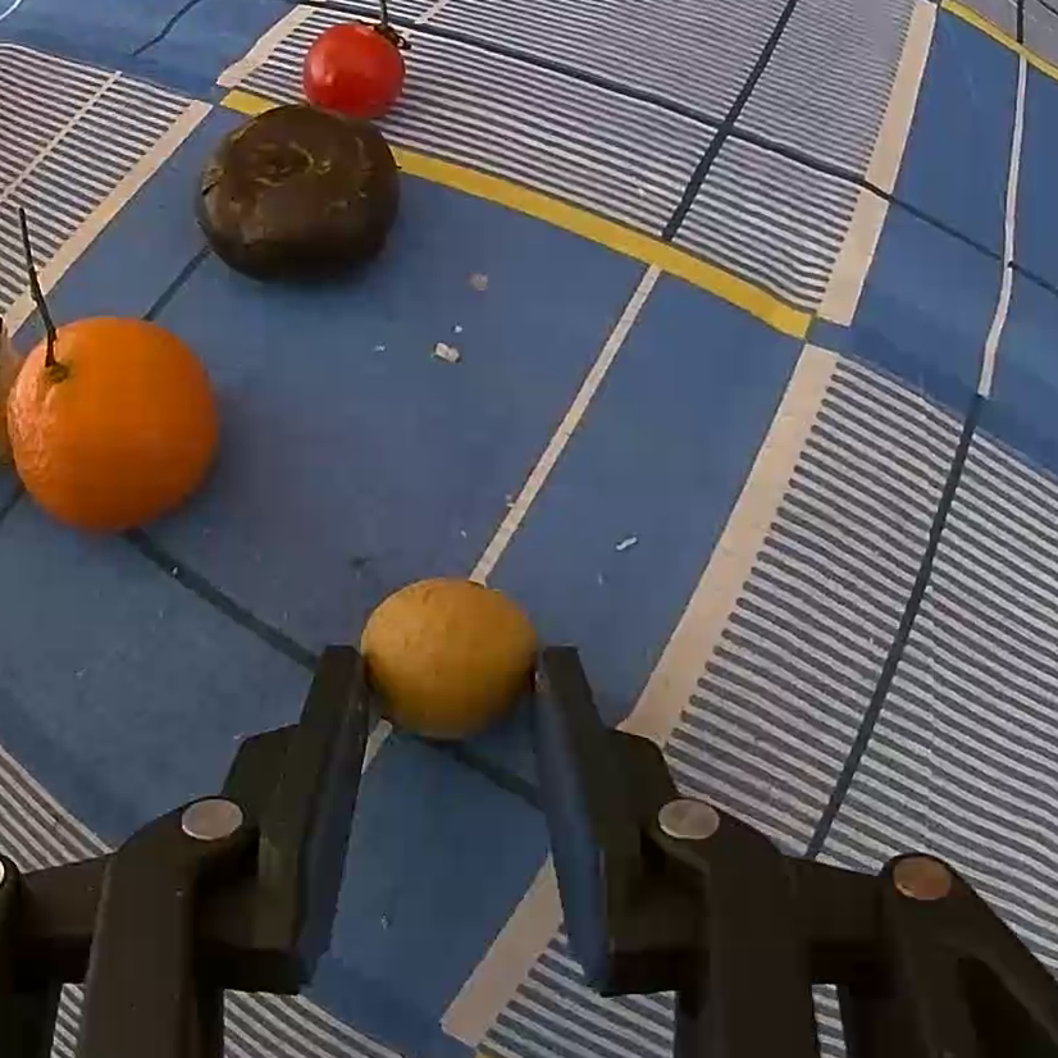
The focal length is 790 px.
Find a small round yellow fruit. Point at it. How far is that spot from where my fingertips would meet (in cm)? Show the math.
Where the fingertips would meet: pixel (454, 676), depth ≈ 12.9 cm
Small round yellow fruit: pixel (447, 652), depth ≈ 11.3 cm
Ahead = object depth − fingertip depth = 11.3 − 12.9 = -1.6 cm
Right of the fingertips ≈ -0.1 cm
Down from the fingertips ≈ -0.8 cm
Total distance = √(ahead² + right² + down²) = √((-1.6)² + (-0.1)² + (-0.8)²) = 1.8 cm
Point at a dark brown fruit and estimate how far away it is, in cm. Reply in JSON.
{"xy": [296, 188], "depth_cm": 15.4}
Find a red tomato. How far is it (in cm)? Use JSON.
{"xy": [352, 68], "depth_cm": 17.4}
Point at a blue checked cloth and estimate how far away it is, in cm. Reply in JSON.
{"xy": [976, 332], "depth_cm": 14.6}
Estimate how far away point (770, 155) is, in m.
0.171
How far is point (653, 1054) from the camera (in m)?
0.100
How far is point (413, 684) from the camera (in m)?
0.113
